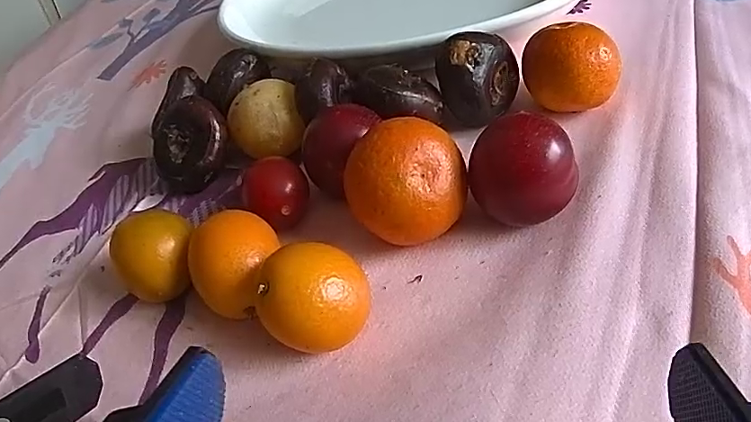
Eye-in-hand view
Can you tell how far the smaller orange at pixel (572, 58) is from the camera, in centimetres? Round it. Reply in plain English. The distance from the camera to the smaller orange at pixel (572, 58) is 23 centimetres.
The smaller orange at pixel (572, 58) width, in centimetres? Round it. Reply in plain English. In reality, the smaller orange at pixel (572, 58) is 5 centimetres wide.
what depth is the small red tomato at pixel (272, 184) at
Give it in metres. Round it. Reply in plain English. The small red tomato at pixel (272, 184) appears at a camera distance of 0.21 metres.
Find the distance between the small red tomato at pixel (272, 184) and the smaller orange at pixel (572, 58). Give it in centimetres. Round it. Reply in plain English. The straight-line distance between the small red tomato at pixel (272, 184) and the smaller orange at pixel (572, 58) is 14 centimetres.
